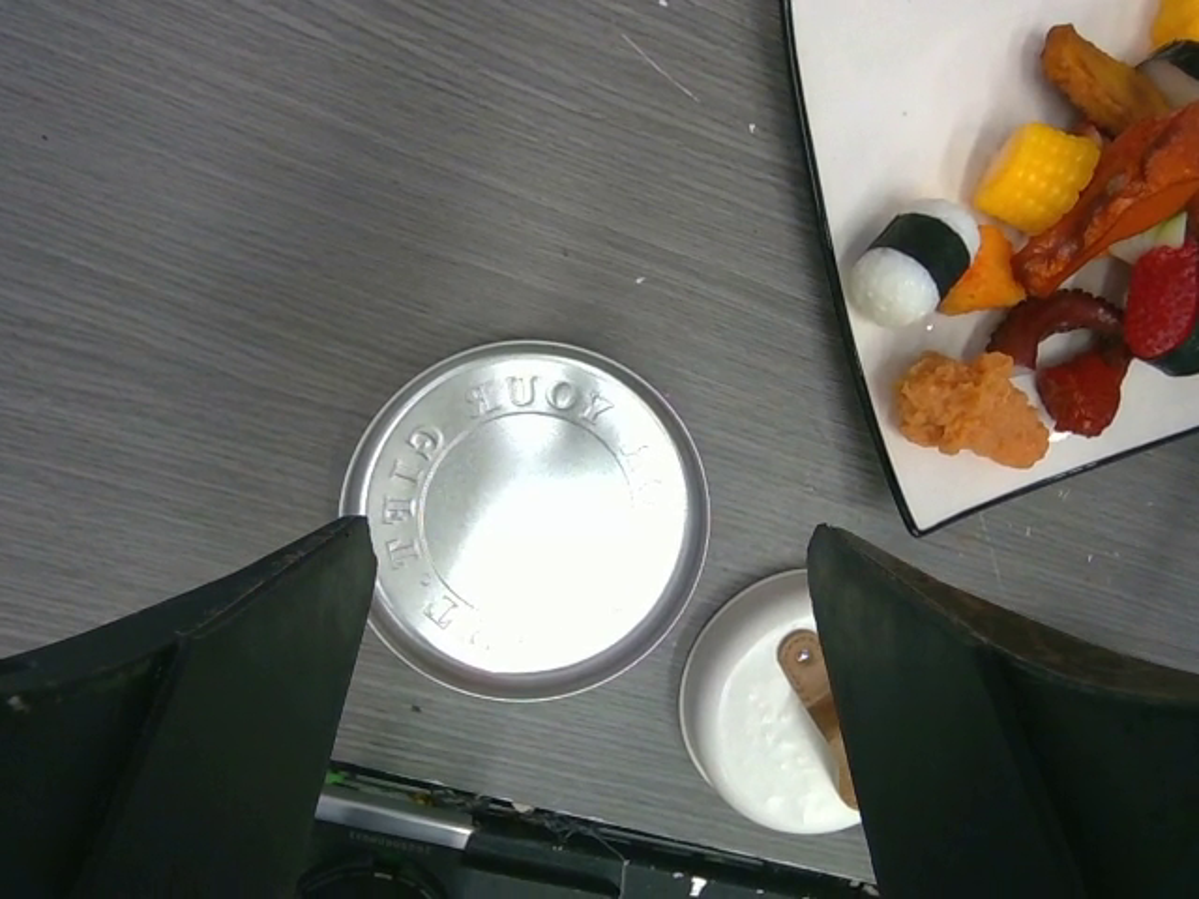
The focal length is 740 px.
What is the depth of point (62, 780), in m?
0.063
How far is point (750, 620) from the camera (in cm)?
28.6
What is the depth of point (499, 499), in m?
0.284
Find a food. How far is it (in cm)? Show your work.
Location: (956, 403)
Opposite edges: (966, 448), (983, 354)
Apparent span = sqrt((983 - 966)^2 + (448 - 354)^2) = 96 px
Physical span: about 3.4 cm
Depth = focal length * physical span / apparent span = 740 * 3.4 / 96 = 26.2 cm
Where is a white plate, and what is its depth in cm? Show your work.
Location: (755, 744)
Opposite edges: (731, 599), (783, 829)
Apparent span = sqrt((783 - 731)^2 + (829 - 599)^2) = 236 px
Physical span: about 9.4 cm
Depth = focal length * physical span / apparent span = 740 * 9.4 / 236 = 29.5 cm
